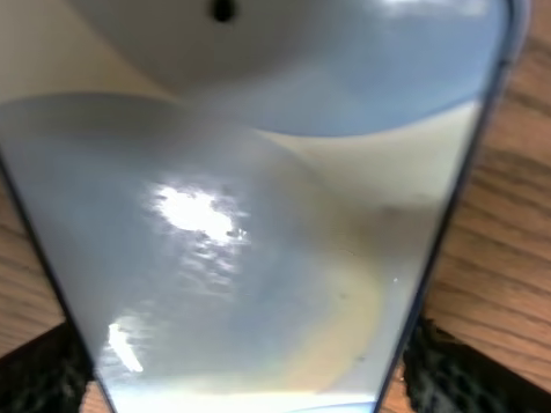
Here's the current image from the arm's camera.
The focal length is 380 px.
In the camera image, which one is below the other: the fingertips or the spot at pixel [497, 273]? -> In the camera image, the fingertips are below the spot at pixel [497, 273].
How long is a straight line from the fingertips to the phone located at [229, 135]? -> My estimate: 5.6 centimeters.
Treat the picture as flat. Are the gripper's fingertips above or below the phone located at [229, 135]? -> In the picture, the gripper's fingertips are below the phone located at [229, 135].
